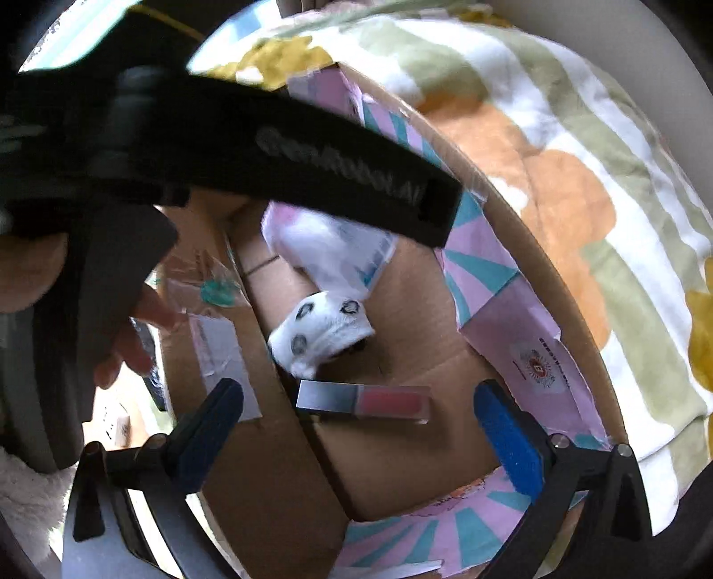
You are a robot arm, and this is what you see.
1. Say the depth of the surface at 216,462.
A. 2 cm B. 5 cm C. 10 cm D. 3 cm
C. 10 cm
2. i need the depth for the box at 276,490
A. 22 cm B. 40 cm C. 12 cm D. 6 cm
C. 12 cm
3. Quick one: depth of the lip gloss tube at 363,401?
A. 6 cm B. 16 cm C. 26 cm D. 10 cm
B. 16 cm
4. Give the 3D distance separating the box at 276,490 and the surface at 464,112.
A. 36 cm B. 20 cm
A. 36 cm
5. Is the surface at 200,317 at a shallower depth than the surface at 464,112?
A. No B. Yes
B. Yes
